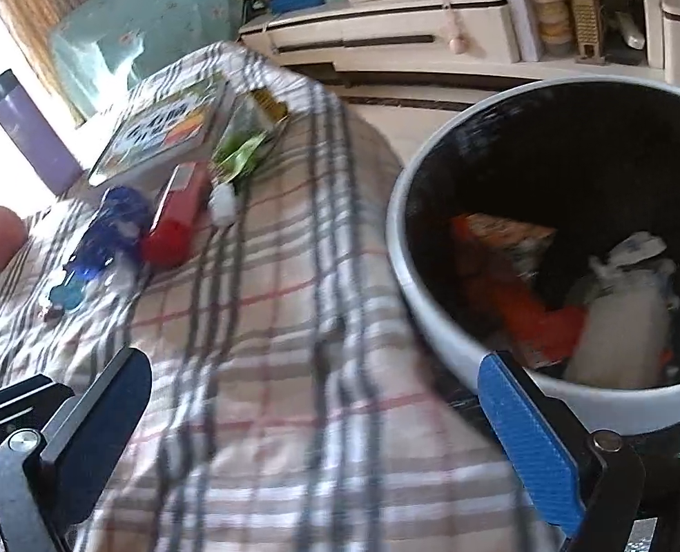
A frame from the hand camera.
Q: How much more distant than the point at [670, 193] is the point at [65, 112]? Use cm. Answer in a sentence.
A: Compared with the point at [670, 193], the point at [65, 112] is farther from the lens by 150.7 centimetres.
Q: How much more distant than the point at [110, 173] is the point at [219, 51]? Use cm. Answer in a sentence.
A: Compared with the point at [110, 173], the point at [219, 51] is farther from the lens by 21.9 centimetres.
Q: How much more distant than the point at [114, 386] is the point at [282, 254]? Use cm. Answer in a sentence.
A: Compared with the point at [114, 386], the point at [282, 254] is farther from the lens by 15.2 centimetres.
Q: How far from the camera would you say the point at [549, 210] is? Use cm. Answer in a sentence.
A: The distance from the camera to the point at [549, 210] is 25.4 centimetres.
Q: Determine the distance from the point at [219, 51] to the point at [670, 193]. Use cm. Answer in a sentence.
A: The vector from the point at [219, 51] to the point at [670, 193] has a length of 64.3 centimetres.
Q: distance the point at [282, 254] and the point at [114, 386]
Use cm. Answer in a sentence.
A: A straight line from the point at [282, 254] to the point at [114, 386] would be 15.9 centimetres long.
